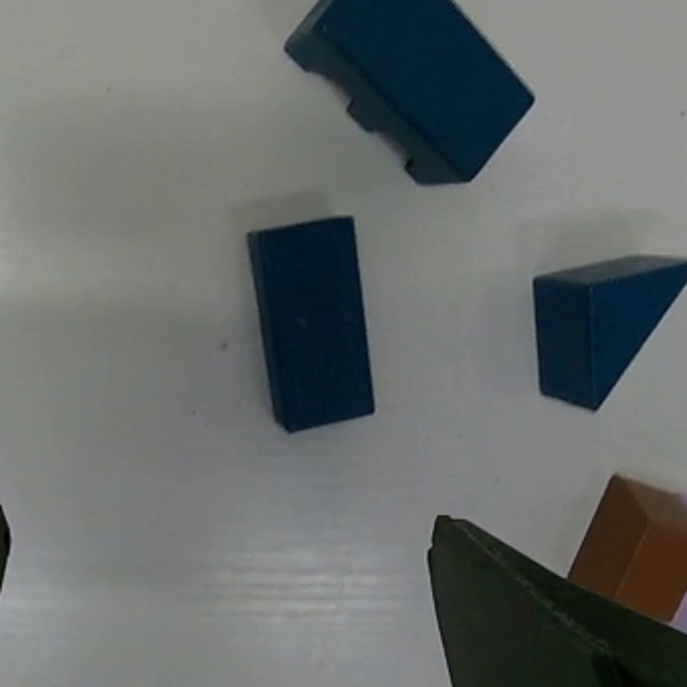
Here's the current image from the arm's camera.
[request] Which of right or left would make the claim 'the brown-orange block @ (641, 552) isn't on the gripper's ___' the truth, judging by the camera view?
A) right B) left
[reply] B
[request] Suppose the wrist-camera picture is spun 180 degrees. Of the brown-orange block @ (641, 552) or the dark blue triangular block @ (601, 310), which ends up closer to the image's bottom?
A) the brown-orange block B) the dark blue triangular block
[reply] B
[request] Suppose the dark blue triangular block @ (601, 310) gets bumped rightward in the photo. Does that move it toward the centre?
A) no B) yes
[reply] A
